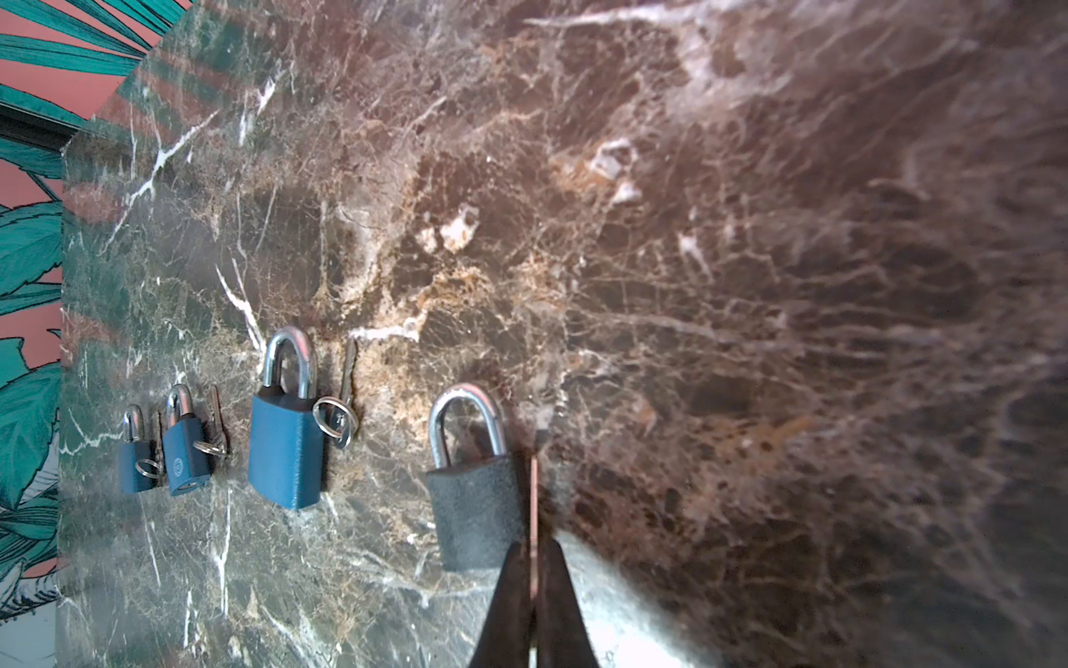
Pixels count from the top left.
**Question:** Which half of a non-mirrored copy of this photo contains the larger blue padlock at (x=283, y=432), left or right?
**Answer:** left

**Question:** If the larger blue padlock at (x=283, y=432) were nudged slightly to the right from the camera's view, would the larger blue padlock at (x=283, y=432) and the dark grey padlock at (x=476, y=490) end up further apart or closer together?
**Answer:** closer together

